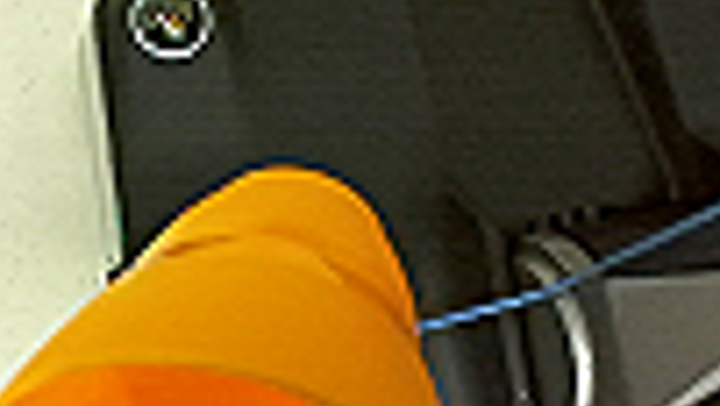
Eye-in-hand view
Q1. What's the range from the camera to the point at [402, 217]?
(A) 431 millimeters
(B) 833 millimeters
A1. (A)

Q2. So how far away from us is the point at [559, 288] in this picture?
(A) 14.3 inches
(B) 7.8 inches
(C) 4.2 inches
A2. (A)

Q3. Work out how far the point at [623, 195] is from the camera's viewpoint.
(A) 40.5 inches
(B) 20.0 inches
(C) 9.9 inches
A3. (B)

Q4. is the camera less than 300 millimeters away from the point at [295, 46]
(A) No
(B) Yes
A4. (A)

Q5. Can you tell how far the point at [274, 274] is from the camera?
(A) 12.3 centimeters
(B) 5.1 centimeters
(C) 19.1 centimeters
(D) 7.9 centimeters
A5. (A)

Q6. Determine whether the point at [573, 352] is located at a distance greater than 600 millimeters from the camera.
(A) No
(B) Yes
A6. (A)

